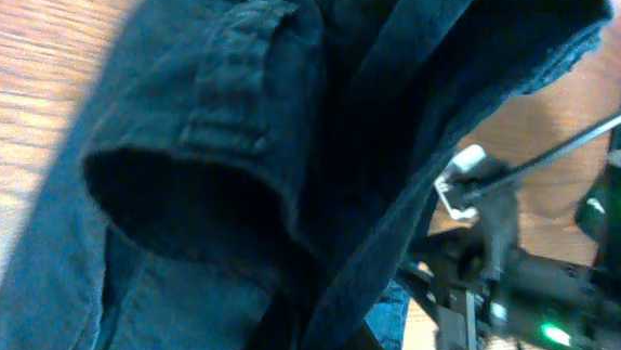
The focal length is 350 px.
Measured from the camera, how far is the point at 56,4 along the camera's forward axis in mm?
226

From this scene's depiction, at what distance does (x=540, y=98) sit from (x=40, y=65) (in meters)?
0.466

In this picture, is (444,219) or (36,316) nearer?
(36,316)

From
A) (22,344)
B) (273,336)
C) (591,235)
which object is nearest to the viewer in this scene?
(273,336)

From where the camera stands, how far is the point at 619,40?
0.441 m

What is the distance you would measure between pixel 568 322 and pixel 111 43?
0.331 m

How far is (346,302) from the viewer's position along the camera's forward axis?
0.251 ft

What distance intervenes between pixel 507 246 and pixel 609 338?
0.066m

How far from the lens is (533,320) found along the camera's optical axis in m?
0.205

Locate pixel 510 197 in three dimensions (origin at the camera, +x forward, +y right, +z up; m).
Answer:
(0.229, 0.131, -0.015)

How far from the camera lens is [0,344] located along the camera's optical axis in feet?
0.692

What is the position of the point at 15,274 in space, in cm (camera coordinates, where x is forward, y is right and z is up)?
(21.7, -18.3, -6.2)

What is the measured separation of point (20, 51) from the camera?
8.67 inches

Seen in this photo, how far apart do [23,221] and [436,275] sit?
27.4cm

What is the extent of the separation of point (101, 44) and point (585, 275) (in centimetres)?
33.7

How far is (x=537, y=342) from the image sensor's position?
207mm

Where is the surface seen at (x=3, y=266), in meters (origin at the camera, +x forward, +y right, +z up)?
(0.221, -0.194, -0.057)

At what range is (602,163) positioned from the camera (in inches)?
17.06

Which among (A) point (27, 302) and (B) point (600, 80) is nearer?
(A) point (27, 302)

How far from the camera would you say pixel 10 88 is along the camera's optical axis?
219mm

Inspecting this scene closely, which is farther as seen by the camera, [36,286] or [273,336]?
[36,286]

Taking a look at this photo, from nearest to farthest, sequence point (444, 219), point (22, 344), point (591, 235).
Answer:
1. point (22, 344)
2. point (444, 219)
3. point (591, 235)

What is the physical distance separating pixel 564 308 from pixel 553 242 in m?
0.252
